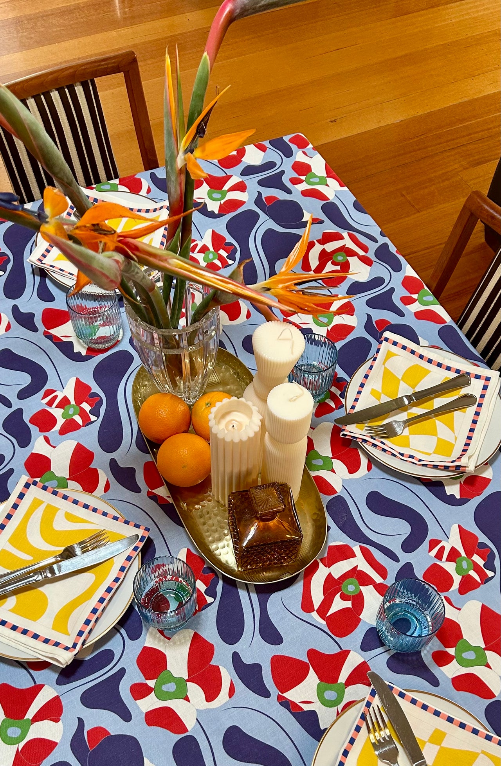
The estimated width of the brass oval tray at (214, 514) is 0.19m.
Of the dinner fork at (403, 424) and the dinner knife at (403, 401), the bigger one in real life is the dinner knife.
